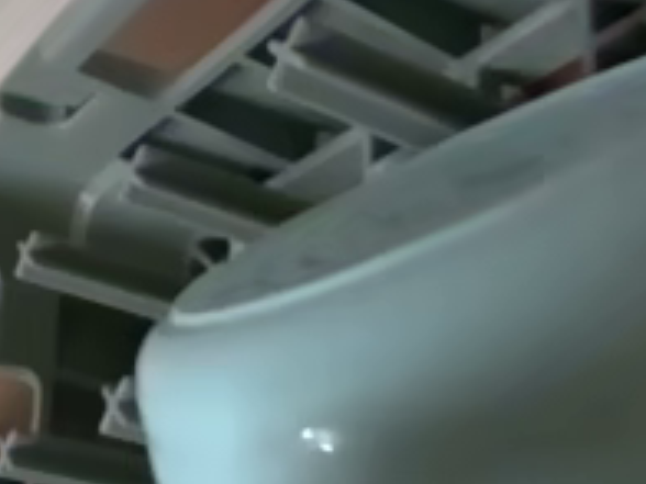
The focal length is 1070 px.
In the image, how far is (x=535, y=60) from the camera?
0.268 metres

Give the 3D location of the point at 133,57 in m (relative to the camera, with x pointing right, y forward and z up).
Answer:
(-0.052, 0.298, 0.051)

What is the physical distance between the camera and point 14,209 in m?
0.326

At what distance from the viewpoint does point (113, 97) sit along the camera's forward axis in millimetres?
297

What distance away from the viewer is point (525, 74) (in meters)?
0.272

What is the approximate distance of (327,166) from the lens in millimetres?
315

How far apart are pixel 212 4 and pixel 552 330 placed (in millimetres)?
177

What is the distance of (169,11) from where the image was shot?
11.12 inches

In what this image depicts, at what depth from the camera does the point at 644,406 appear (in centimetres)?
12.5

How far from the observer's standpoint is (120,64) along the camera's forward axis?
0.951 ft

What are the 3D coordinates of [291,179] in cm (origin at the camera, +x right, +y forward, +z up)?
(-1.1, 32.8, 1.8)

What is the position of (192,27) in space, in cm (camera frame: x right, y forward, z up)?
(-3.5, 28.6, 5.5)

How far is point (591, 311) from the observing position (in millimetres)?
125
